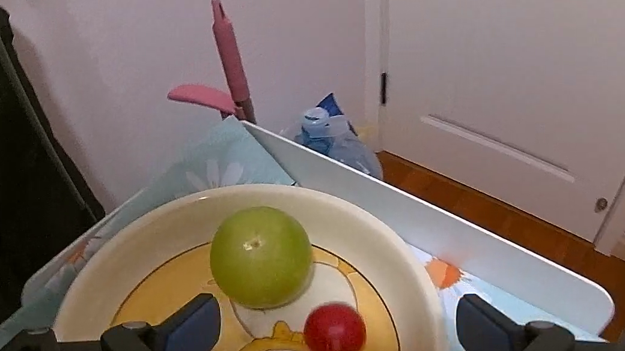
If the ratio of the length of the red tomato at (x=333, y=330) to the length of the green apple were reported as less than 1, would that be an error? no
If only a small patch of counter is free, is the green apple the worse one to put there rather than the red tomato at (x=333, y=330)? yes
